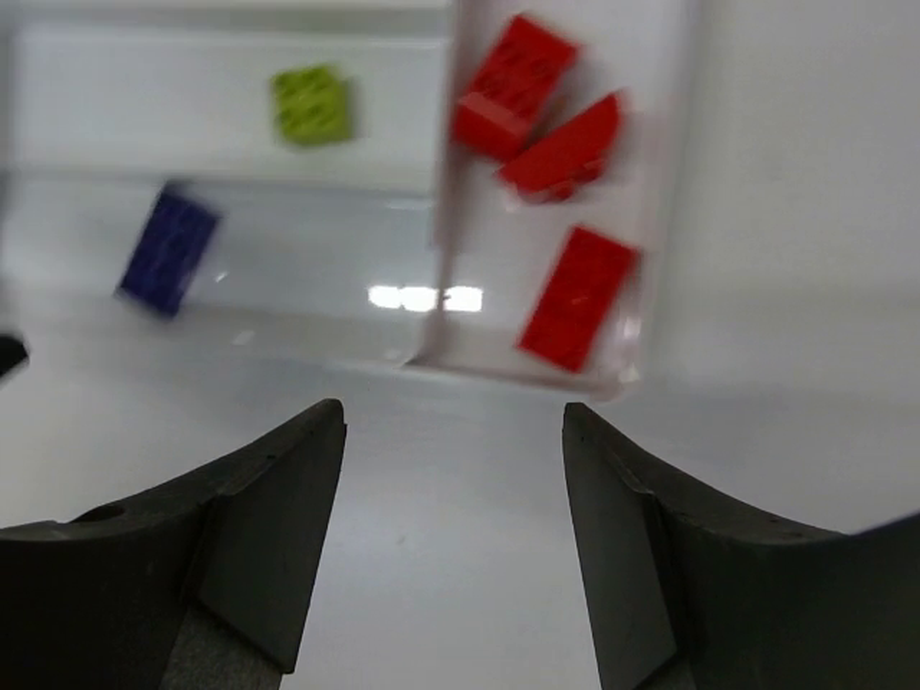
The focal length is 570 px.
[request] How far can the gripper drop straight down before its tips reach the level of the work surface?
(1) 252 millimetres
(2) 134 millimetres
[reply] 2
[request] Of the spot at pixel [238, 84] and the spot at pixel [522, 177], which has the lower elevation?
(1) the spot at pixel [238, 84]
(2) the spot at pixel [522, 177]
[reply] 1
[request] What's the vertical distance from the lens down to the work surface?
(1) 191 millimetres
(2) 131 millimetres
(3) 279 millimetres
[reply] 3
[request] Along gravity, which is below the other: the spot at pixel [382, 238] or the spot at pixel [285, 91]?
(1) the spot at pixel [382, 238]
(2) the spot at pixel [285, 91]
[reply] 1
